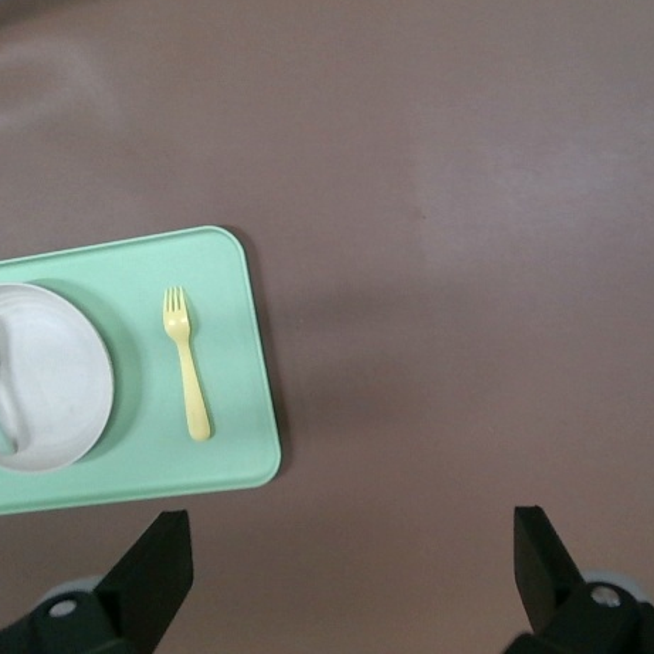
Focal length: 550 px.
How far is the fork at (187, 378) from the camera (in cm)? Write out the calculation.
Physical span ≈ 15.8 cm
Edges: (170, 288), (199, 440)
Span in the image = √((199 − 170)² + (440 − 288)²) = 155 px
Distance = focal length × physical span ÷ span in the image = 550 × 15.8 ÷ 155 = 56.1 cm
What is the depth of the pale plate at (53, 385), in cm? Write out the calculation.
Physical span ≈ 20.0 cm
Edges: (22, 284), (22, 471)
Span in the image = 471 − 284 = 187 px
Distance = focal length × physical span ÷ span in the image = 550 × 20.0 ÷ 187 = 58.8 cm
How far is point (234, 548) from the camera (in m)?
0.587
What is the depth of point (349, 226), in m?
0.527
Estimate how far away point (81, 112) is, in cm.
53.5
